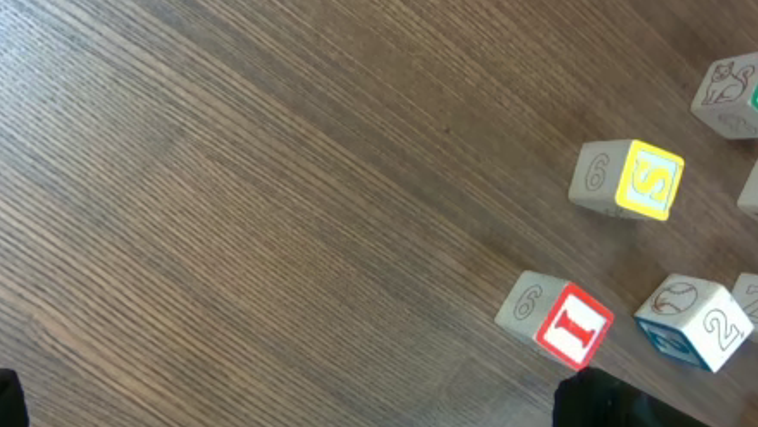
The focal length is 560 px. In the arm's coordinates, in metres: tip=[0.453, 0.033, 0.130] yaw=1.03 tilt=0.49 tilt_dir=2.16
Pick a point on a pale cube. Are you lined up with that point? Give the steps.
Pale cube: pixel (696, 326)
Spot straight below the gripper: (224, 275)
Offset right in the picture ≈ 0.211 m
Offset up in the picture ≈ -0.025 m
Picture right, in the arm's axes = (cos(yaw), sin(yaw)) = (cos(1.03), sin(1.03)) = (0.515, 0.857)
Picture up, in the arm's axes = (-sin(yaw), cos(yaw)) = (-0.857, 0.515)
Move = offset right * picture right + offset up * picture up = 0.211 * (0.515, 0.857) + (-0.025) * (-0.857, 0.515) = (0.130, 0.168) m
Target = tip + move = (0.453, 0.033) + (0.130, 0.168) = (0.583, 0.201) m
Distance to move = sqrt(0.130^2 + 0.168^2) = 0.212 m
Lined up (within 0.02 m)? 0.212 >= 0.02, so no
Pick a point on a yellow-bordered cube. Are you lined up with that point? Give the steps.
Yellow-bordered cube: pixel (653, 166)
Spot straight below the gripper: (224, 275)
Offset right in the picture ≈ 0.183 m
Offset up in the picture ≈ 0.048 m
Picture right, in the arm's axes = (cos(yaw), sin(yaw)) = (cos(1.03), sin(1.03)) = (0.515, 0.857)
Picture up, in the arm's axes = (-sin(yaw), cos(yaw)) = (-0.857, 0.515)
Move = offset right * picture right + offset up * picture up = 0.183 * (0.515, 0.857) + 0.048 * (-0.857, 0.515) = (0.053, 0.182) m
Target = tip + move = (0.453, 0.033) + (0.053, 0.182) = (0.506, 0.215) m
Distance to move = sqrt(0.053^2 + 0.182^2) = 0.190 m
Lined up (within 0.02 m)? 0.190 >= 0.02, so no
